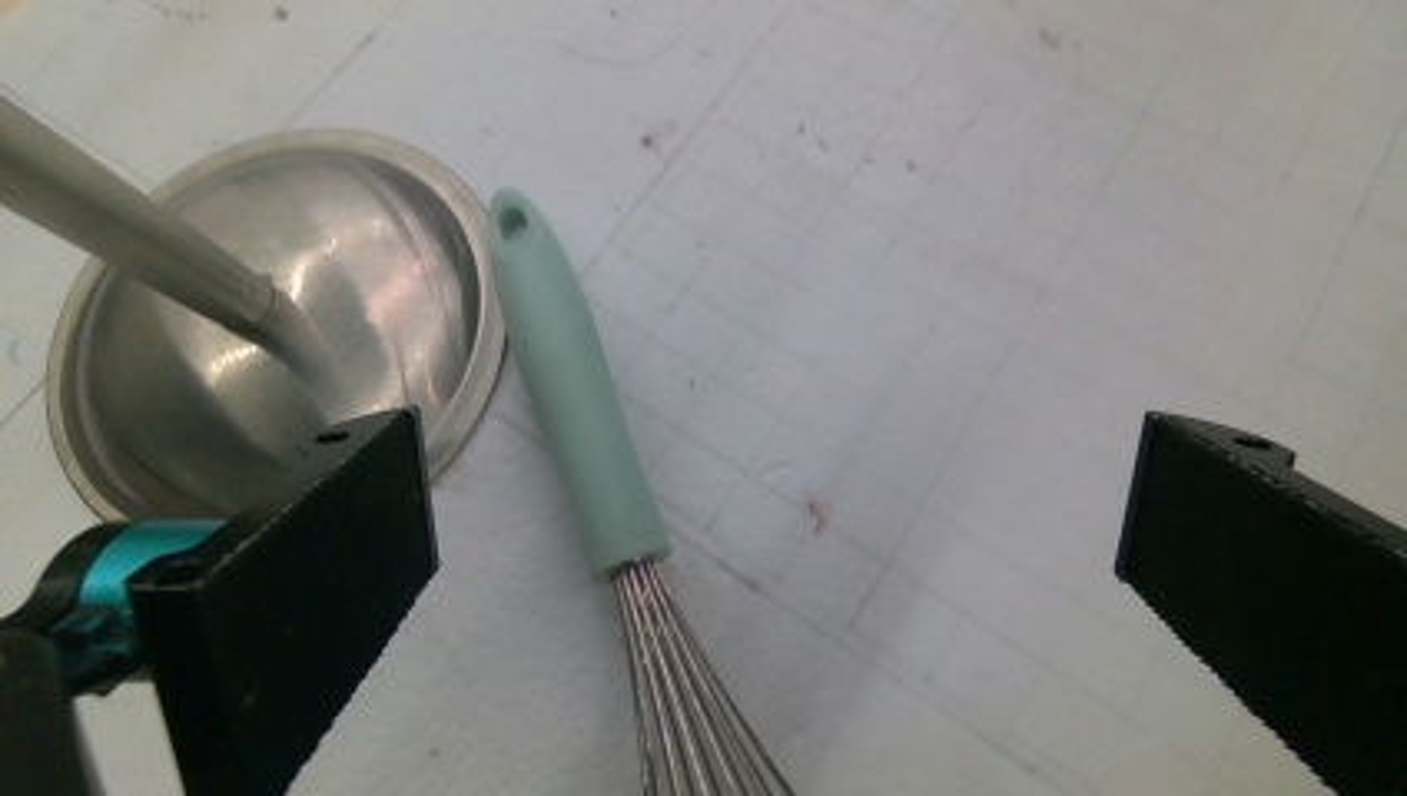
Operator: Find the true width of the mint-green handle. Answer in centimeters. Format: JSON
Robot: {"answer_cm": 2.3}
Operator: camera to the whisk distance pls
Answer in centimeters. Format: JSON
Robot: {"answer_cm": 18.5}
